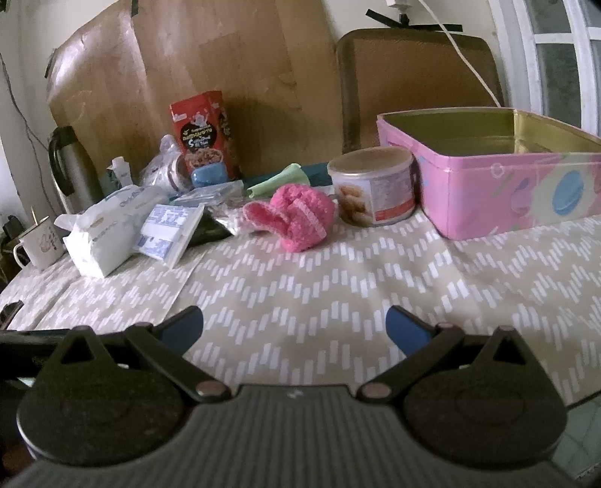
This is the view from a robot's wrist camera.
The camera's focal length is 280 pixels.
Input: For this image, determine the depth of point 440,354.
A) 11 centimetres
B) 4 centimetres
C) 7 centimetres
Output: C
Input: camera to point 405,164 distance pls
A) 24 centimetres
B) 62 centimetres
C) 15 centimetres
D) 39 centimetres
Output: A
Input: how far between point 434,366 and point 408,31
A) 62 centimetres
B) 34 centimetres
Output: A
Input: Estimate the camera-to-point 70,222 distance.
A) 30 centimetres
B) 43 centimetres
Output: A
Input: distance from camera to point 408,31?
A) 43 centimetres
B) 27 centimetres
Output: A
